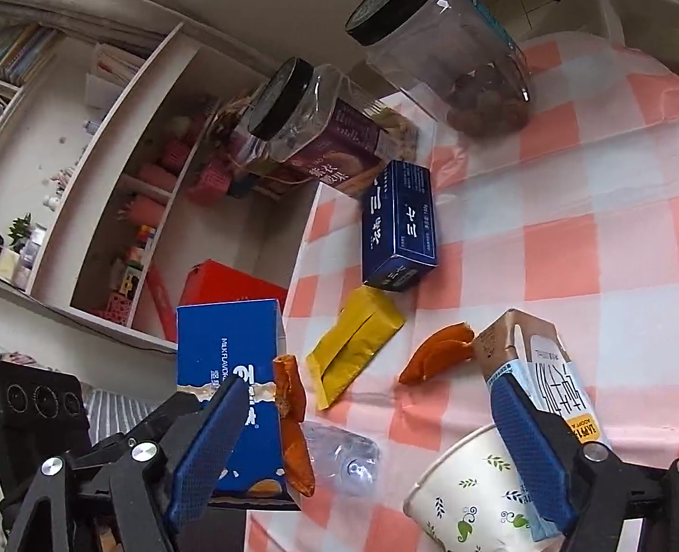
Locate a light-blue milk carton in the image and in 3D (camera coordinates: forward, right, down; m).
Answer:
(551, 372), at (0.161, 0.112, 0.051)

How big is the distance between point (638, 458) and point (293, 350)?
0.39m

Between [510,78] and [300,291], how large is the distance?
1.201 feet

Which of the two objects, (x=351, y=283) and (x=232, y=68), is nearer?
(x=351, y=283)

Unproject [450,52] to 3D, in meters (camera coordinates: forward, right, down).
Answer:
(0.227, 0.081, -0.172)

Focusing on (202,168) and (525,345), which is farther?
(202,168)

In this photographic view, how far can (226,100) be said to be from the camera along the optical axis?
1.31 metres

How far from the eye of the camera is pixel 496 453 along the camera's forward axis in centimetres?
16.5

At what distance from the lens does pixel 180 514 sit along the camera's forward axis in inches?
2.47

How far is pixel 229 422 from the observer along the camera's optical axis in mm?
101

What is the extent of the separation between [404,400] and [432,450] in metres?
0.05

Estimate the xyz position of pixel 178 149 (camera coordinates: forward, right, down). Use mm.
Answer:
(1206, -617, -477)

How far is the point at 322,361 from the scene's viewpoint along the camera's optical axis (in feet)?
1.21

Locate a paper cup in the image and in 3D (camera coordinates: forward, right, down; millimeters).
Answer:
(470, 505), at (151, 66, 121)

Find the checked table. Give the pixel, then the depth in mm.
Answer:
(661,232), 149 mm

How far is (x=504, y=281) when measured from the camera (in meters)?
0.24

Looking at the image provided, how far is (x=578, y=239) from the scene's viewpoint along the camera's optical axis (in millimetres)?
199

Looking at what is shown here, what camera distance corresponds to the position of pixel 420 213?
30.1cm

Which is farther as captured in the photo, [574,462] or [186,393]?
[186,393]

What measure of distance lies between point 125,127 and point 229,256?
2.345 ft
